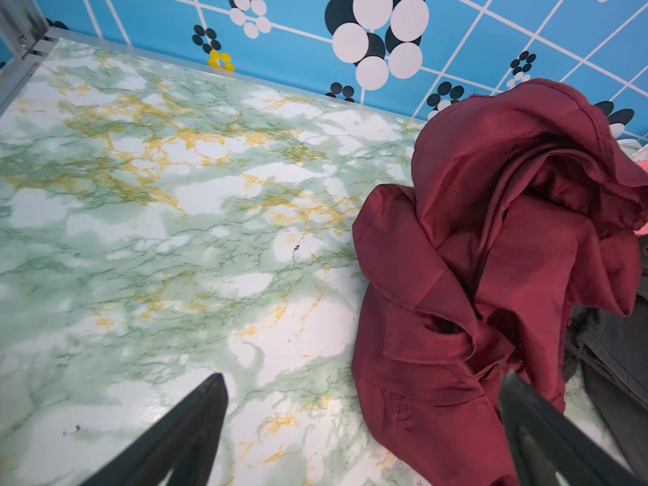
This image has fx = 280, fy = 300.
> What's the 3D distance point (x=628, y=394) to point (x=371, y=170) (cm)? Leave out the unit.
41.9
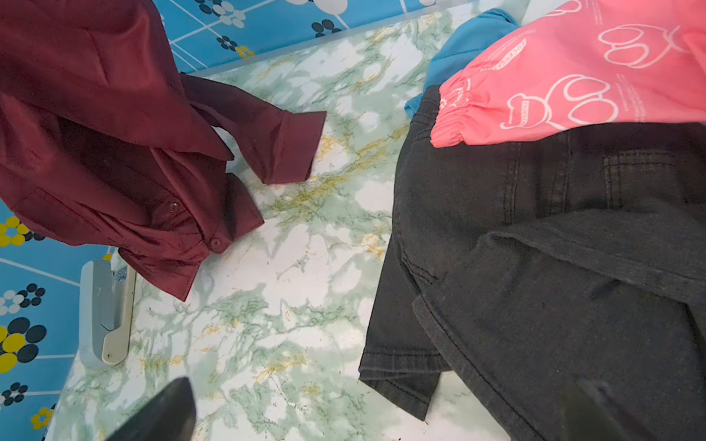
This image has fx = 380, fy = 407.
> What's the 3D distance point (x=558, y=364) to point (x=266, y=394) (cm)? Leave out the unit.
31.2
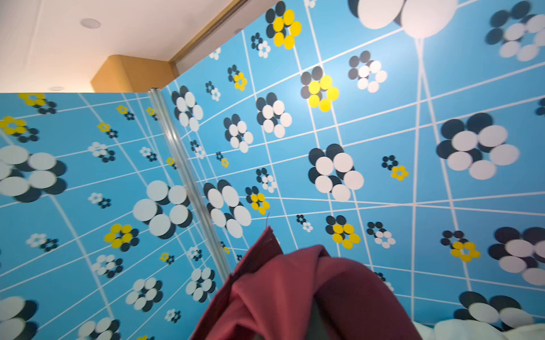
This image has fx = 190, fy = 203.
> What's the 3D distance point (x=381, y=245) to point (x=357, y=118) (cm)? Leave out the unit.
35.3
